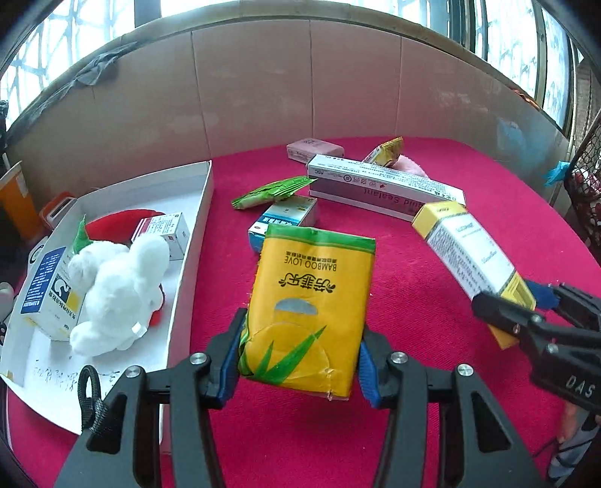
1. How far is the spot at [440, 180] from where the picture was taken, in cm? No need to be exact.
29 centimeters from the camera.
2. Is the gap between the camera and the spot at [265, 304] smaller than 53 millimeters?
no
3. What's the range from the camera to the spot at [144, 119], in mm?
Maybe 277 millimeters.
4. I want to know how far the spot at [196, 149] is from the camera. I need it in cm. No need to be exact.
It's roughly 35 centimeters from the lens.
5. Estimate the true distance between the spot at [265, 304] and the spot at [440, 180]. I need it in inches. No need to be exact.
Roughly 13 inches.
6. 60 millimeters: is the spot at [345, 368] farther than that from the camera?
yes
